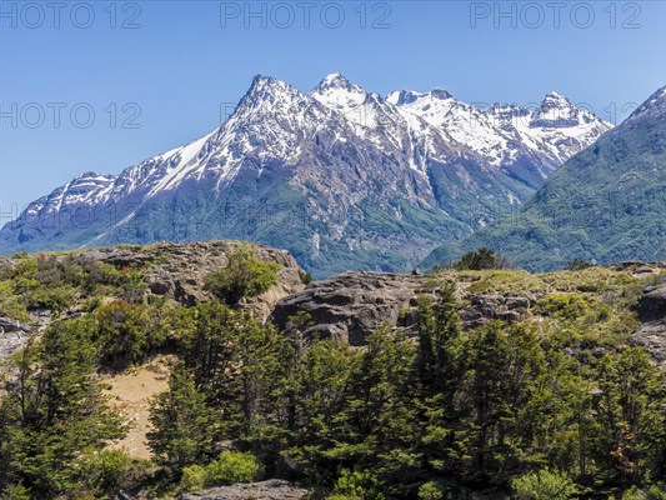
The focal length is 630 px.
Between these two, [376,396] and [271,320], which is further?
[271,320]

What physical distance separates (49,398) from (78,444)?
14.3ft

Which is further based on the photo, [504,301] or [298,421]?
[504,301]

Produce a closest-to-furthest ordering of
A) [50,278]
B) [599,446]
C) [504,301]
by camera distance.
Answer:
[599,446], [504,301], [50,278]

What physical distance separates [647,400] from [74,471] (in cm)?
3546

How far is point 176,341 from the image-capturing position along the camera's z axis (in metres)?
62.4

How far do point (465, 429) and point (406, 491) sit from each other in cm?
507

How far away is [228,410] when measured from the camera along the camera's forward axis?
4653 cm

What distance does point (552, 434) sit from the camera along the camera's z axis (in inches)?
1434

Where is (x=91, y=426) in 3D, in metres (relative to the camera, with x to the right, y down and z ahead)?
(-17.23, 12.64, 45.14)

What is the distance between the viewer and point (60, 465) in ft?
135

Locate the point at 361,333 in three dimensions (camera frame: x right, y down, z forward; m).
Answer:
(2.64, 7.63, 57.56)

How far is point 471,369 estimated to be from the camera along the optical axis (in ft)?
131

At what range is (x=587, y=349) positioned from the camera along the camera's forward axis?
47.0 meters

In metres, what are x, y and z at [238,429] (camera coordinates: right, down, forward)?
(-6.84, 12.93, 45.36)

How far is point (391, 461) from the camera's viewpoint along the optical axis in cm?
3767

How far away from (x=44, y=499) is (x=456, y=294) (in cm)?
3976

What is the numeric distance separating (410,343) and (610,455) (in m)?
15.4

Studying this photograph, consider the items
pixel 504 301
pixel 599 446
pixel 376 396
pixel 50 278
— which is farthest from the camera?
pixel 50 278

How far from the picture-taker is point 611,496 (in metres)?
32.3

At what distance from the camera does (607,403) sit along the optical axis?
1367 inches

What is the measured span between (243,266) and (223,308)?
58.0 ft

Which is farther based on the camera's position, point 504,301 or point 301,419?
point 504,301
